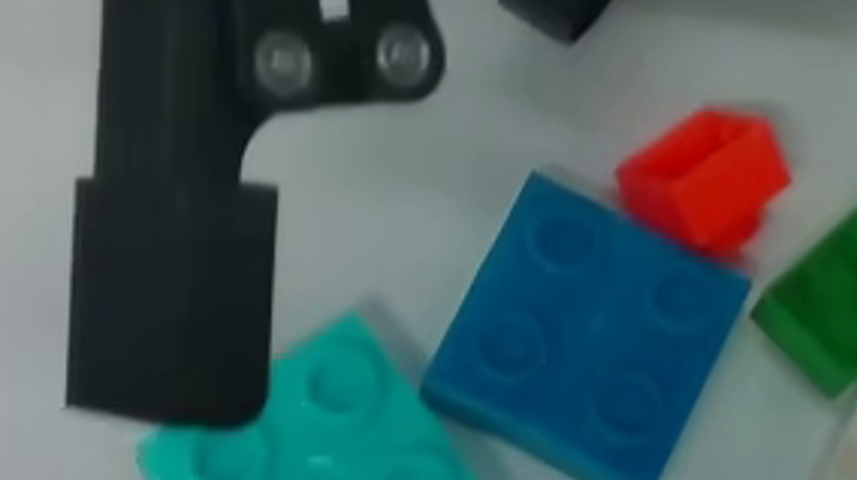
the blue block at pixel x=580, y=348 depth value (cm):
22.2
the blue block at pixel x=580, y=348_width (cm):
3.0
